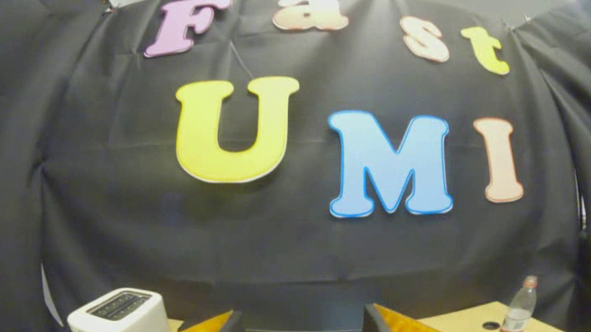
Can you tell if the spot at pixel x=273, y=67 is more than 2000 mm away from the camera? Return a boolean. false
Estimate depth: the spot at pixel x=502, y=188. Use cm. roughly 70.1 cm
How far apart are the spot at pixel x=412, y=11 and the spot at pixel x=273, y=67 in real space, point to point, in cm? roughly 71.6 cm
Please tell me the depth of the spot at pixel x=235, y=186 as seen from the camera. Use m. roughly 0.675 m
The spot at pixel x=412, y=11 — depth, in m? roughly 0.891 m
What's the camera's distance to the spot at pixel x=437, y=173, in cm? roughly 70.7 cm
